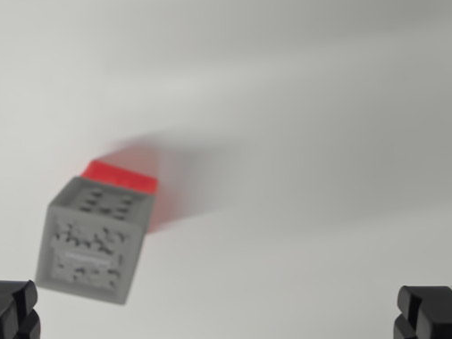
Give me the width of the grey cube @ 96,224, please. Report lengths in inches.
2.2 inches.
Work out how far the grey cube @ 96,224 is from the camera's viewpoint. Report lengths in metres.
0.261 metres.
